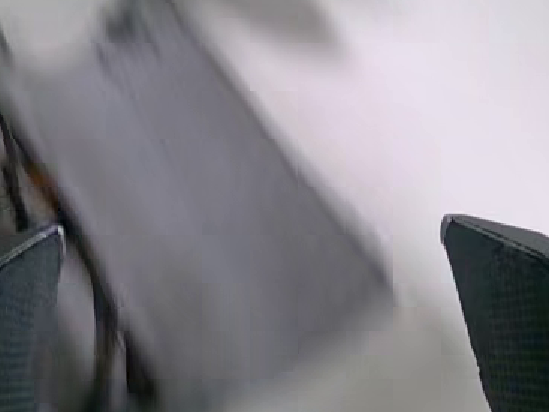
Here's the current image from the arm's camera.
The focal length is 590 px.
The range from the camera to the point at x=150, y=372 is 162 mm.
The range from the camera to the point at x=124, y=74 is 227 mm.
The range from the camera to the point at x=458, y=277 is 104 mm.
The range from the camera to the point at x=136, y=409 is 155 mm.
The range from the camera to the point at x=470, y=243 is 99 mm.
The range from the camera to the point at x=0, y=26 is 225 mm.
